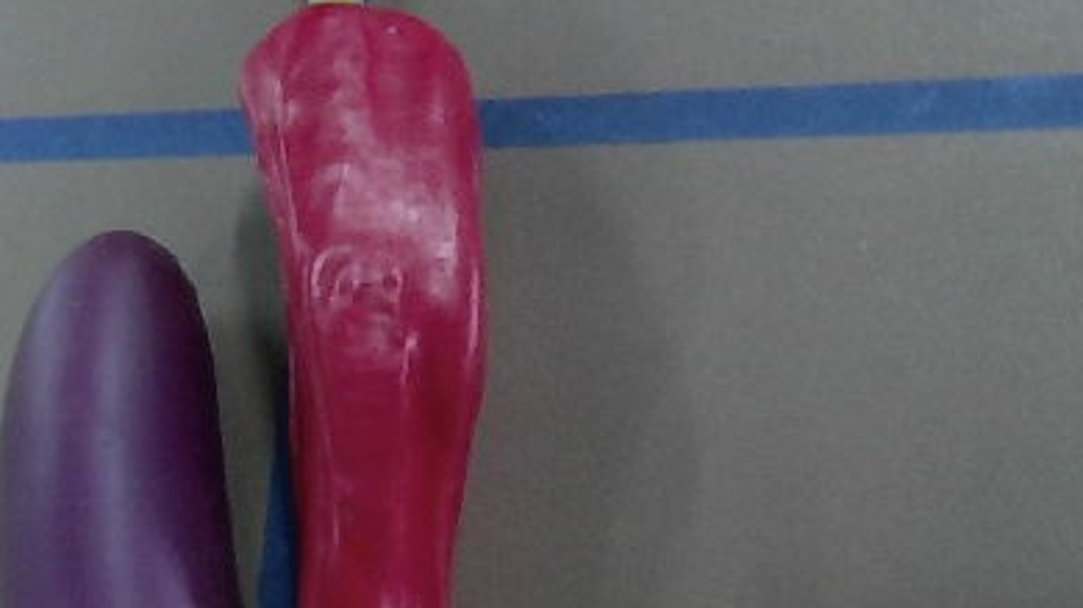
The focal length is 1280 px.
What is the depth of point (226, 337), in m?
0.252
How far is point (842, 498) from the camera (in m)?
0.217
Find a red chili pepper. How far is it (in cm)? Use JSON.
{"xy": [356, 93], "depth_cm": 21.9}
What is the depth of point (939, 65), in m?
0.226
